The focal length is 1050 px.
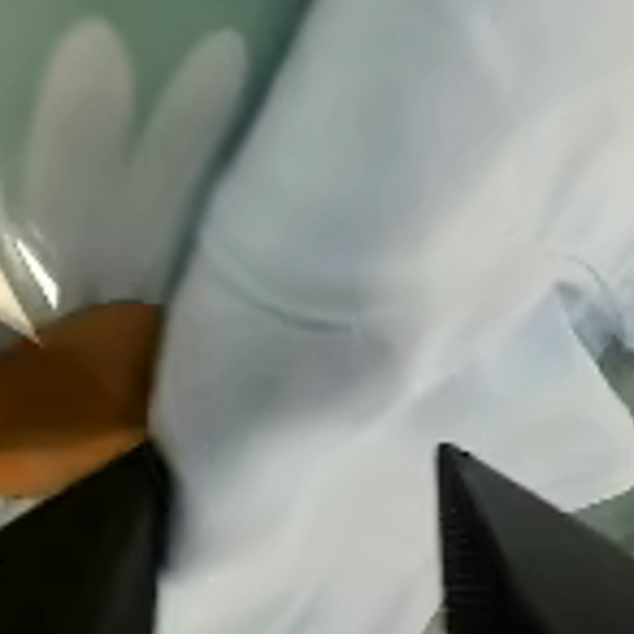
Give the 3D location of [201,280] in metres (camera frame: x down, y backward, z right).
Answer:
(-0.006, -0.162, -0.018)

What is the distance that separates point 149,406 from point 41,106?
0.200ft

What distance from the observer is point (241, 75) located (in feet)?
0.470

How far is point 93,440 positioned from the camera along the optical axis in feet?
0.550

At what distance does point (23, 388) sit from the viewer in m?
0.151

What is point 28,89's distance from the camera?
0.123 metres

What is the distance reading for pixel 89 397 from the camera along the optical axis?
0.161 m

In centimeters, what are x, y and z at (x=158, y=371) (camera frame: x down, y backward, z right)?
(0.9, -16.8, -2.5)

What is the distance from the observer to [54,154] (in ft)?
0.430

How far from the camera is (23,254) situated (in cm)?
13.7

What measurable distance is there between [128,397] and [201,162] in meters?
0.042

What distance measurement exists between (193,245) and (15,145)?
0.037 metres

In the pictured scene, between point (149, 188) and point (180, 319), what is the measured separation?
2.7 cm

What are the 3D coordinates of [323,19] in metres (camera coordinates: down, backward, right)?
(-0.042, -0.147, 0.001)

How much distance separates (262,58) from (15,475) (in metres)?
0.074

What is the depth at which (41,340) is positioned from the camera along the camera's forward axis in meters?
0.149

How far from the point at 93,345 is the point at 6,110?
43mm

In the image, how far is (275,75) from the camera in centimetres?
14.7
